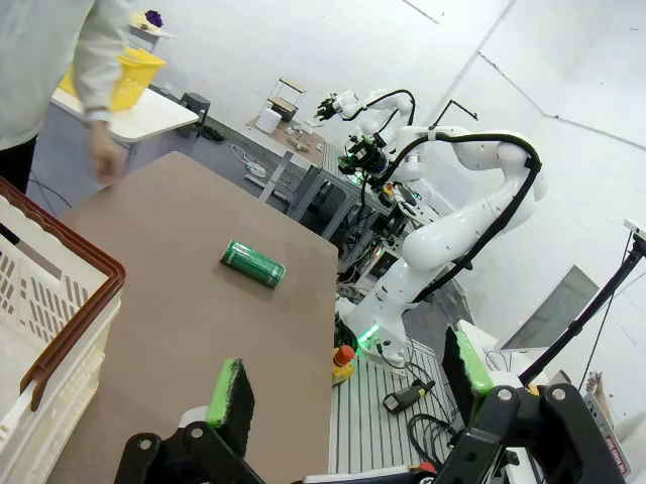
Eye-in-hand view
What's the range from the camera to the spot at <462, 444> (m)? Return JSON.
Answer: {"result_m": 0.072}
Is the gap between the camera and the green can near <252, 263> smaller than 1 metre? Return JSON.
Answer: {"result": true}
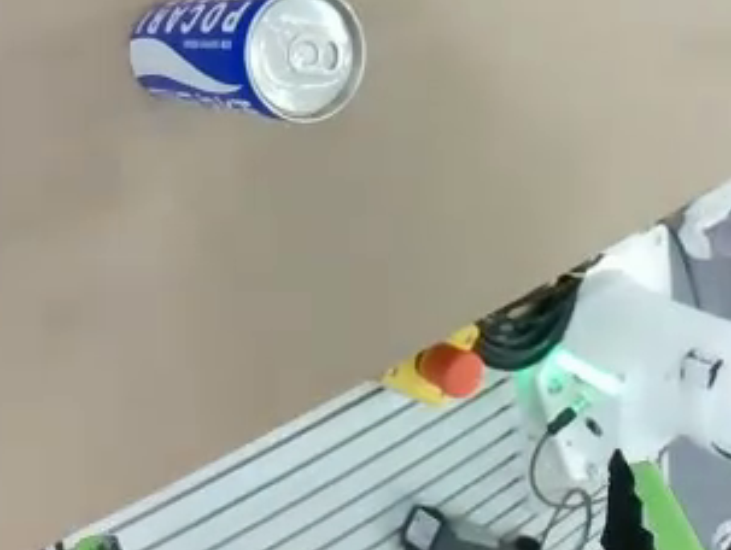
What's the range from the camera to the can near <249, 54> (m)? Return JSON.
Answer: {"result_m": 0.306}
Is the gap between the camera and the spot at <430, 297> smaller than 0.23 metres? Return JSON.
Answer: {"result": false}
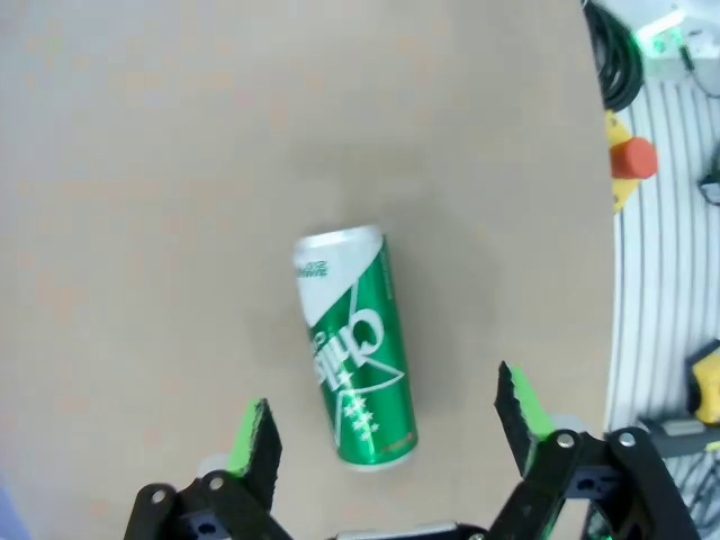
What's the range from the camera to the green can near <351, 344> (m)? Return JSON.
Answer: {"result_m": 0.204}
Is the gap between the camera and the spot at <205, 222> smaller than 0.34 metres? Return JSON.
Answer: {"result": true}
